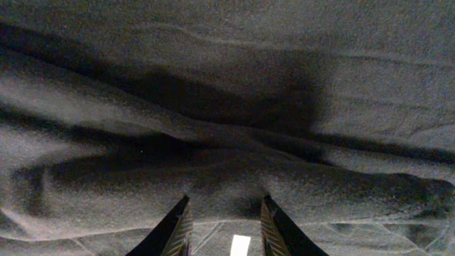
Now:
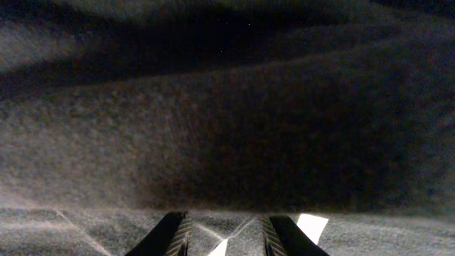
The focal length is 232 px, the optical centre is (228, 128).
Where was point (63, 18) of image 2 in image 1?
[96, 131]
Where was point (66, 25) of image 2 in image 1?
[97, 135]
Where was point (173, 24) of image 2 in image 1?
[155, 134]
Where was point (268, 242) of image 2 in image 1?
on the gripper
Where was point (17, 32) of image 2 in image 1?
[69, 138]
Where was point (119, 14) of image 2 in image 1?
[127, 130]
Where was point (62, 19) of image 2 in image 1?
[96, 132]
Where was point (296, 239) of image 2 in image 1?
on the gripper
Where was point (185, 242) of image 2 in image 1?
on the gripper
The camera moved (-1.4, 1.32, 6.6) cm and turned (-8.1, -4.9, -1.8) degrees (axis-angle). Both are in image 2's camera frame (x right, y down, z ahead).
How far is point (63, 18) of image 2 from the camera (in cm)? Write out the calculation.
In image 1: (96, 131)
Lens distortion: small
With the camera's turn undone = (96, 131) rotated by (8.1, 4.9, 1.8) degrees = (121, 95)
Parallax in y = 95 - 18 = 77 px
Pixels from centre = 95 - 128 = -33 px
Depth = (focal length * move down - pixels from centre * move ahead) / parallax = (232 * 1.32 - (-33) * 6.6) / 77 = (306.24 - (-217.8)) / 77 = 524.04 / 77 = 6.8 cm
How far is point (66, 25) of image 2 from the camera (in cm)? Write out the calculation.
In image 1: (97, 135)
Lens distortion: small
With the camera's turn undone = (97, 135) rotated by (8.1, 4.9, 1.8) degrees = (122, 99)
Parallax in y = 99 - 25 = 74 px
Pixels from centre = 99 - 128 = -29 px
Depth = (focal length * move down - pixels from centre * move ahead) / parallax = (232 * 1.32 - (-29) * 6.6) / 74 = (306.24 - (-191.4)) / 74 = 497.64 / 74 = 6.7 cm
